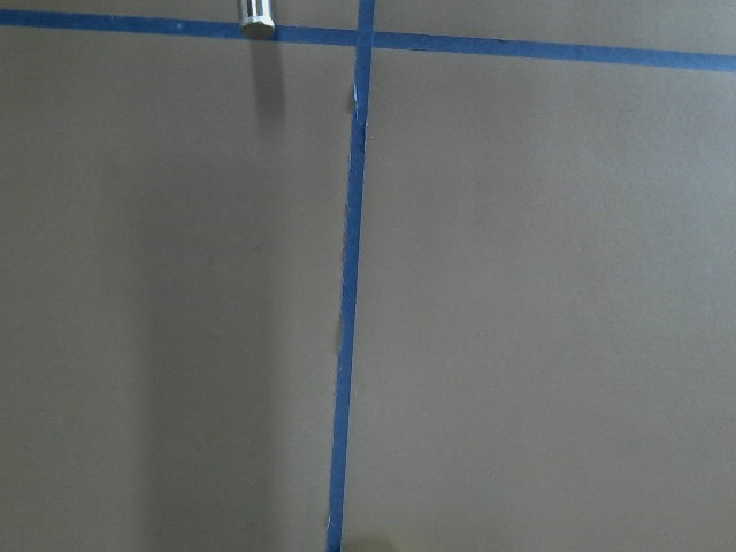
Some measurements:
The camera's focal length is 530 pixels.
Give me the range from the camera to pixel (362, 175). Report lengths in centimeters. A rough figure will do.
Approximately 35 centimeters

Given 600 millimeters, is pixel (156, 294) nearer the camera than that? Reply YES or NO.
YES

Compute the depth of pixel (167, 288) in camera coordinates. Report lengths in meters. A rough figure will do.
Approximately 0.35 meters

